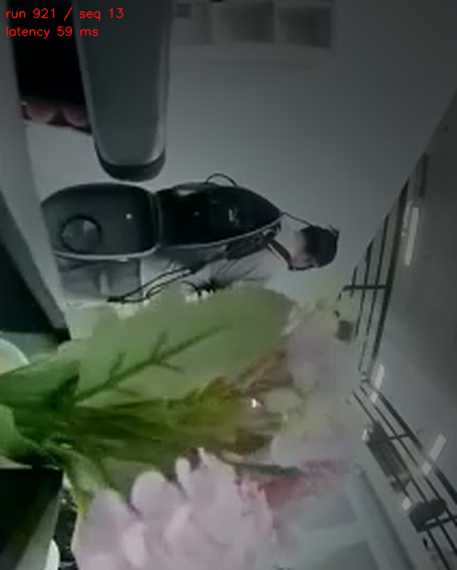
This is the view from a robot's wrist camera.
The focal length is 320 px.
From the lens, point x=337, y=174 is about 2.1 m away.
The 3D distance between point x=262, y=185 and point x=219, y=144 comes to 0.4 m.
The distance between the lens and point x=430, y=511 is 2.6 m.
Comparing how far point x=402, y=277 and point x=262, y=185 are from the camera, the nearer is point x=262, y=185.
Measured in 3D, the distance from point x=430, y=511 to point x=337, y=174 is 3.4 m.
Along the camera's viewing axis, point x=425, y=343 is 5.8 m out.
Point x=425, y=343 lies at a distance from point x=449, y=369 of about 1.0 m.
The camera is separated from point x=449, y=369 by 4.8 m.
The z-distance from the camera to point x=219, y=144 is 1.8 m.
